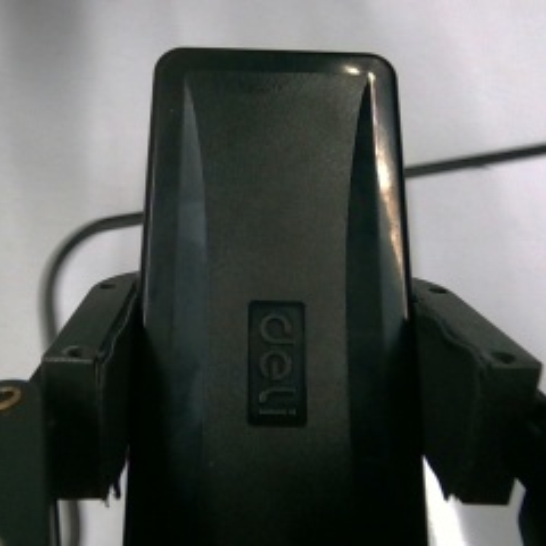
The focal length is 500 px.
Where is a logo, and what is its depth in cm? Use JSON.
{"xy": [278, 342], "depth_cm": 7.7}
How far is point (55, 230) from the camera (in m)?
0.125
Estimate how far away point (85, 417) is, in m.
0.063
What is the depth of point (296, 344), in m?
0.077
